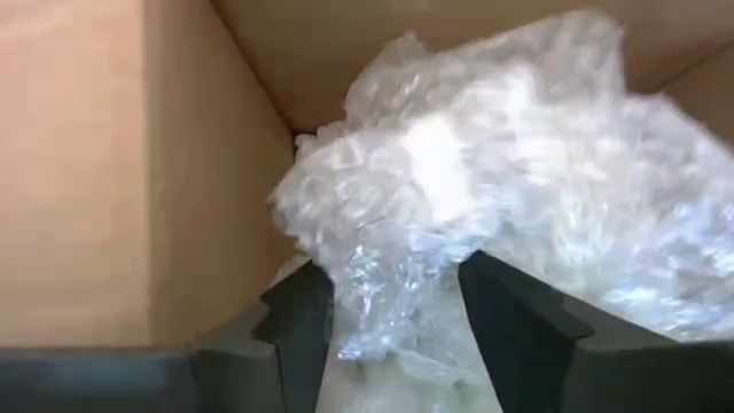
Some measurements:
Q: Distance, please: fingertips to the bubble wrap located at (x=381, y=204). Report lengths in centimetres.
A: 2.5 cm
